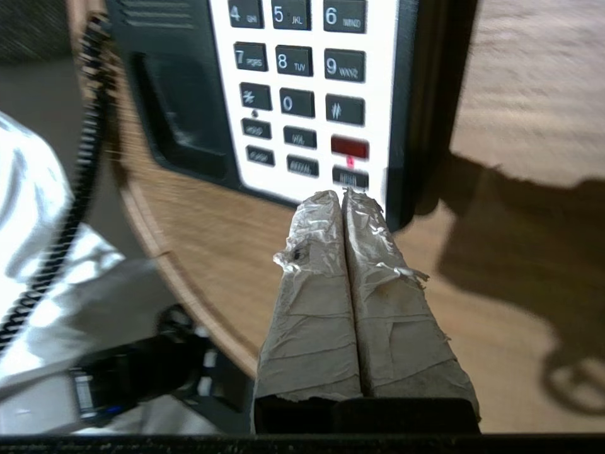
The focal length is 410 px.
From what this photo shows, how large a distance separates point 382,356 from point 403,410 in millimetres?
15

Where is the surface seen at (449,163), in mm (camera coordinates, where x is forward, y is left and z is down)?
(158, -57, -25)

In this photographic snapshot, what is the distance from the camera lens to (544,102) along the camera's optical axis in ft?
0.429

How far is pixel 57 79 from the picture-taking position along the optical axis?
0.529 meters

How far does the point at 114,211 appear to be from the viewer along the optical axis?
24.46 inches

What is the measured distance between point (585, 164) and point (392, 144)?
6.4 centimetres

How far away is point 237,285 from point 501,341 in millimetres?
164

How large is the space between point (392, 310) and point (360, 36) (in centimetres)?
7.9

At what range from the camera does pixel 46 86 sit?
520 millimetres

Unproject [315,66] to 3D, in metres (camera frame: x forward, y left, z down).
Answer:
(0.130, -0.004, -0.052)

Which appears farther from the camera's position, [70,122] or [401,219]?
[70,122]

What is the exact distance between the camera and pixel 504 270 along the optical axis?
160 mm

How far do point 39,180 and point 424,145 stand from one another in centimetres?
54.4

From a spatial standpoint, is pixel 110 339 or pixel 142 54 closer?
pixel 142 54

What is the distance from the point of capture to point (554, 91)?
12.8cm

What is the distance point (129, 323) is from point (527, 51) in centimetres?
69.9

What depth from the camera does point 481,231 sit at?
161 millimetres

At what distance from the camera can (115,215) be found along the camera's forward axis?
24.45 inches

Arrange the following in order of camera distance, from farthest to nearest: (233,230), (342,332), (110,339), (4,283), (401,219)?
(110,339)
(4,283)
(233,230)
(401,219)
(342,332)

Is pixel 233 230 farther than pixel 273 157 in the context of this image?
Yes

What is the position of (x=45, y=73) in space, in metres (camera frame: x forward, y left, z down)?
(0.516, 0.332, -0.198)

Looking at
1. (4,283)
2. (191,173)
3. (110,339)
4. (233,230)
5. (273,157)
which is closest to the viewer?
(273,157)

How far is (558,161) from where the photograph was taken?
0.443 feet
